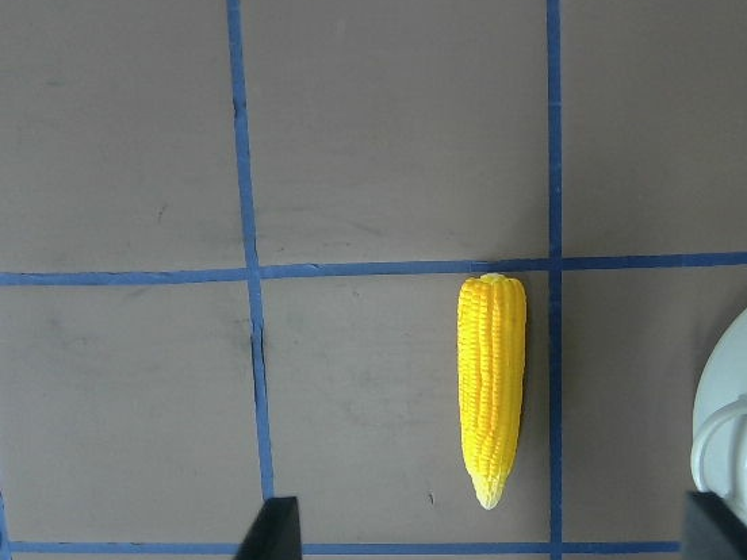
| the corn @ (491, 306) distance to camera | 45cm |
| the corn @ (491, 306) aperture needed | 5cm |
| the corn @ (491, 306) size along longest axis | 18cm |
